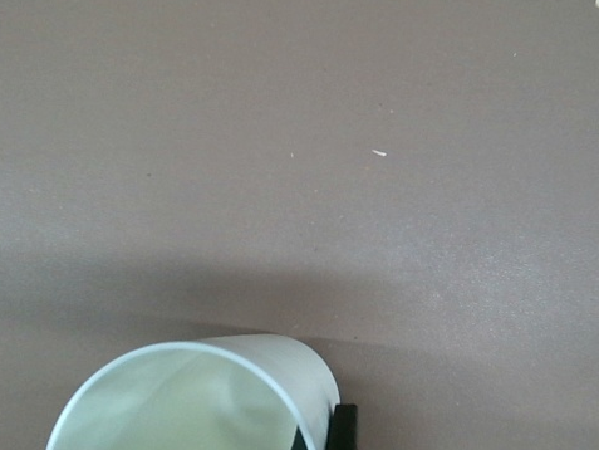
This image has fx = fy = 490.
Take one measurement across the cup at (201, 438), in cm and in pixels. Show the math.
Real span ≈ 7.7 cm
Endpoints: (51, 437), (326, 439)
Apparent span = sqrt((326 - 51)^2 + (439 - 437)^2) = 275 px
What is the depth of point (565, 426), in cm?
21.0
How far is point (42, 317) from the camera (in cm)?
21.1
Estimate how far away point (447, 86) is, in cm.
22.1
